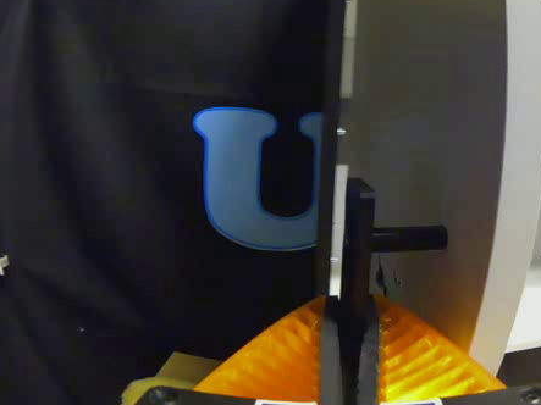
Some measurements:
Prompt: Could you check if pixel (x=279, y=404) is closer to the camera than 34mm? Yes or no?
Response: No

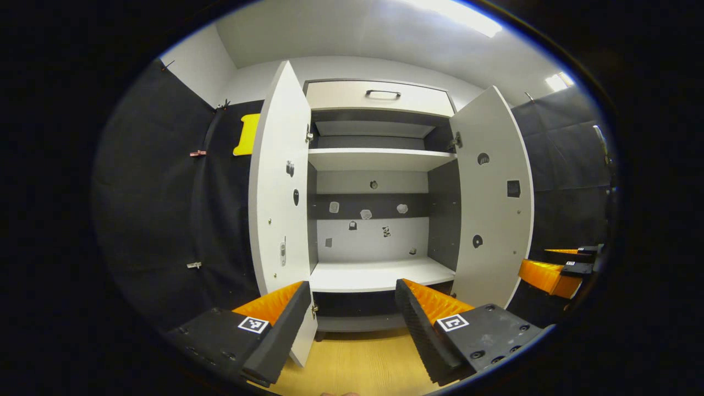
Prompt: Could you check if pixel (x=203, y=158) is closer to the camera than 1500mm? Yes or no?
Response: Yes

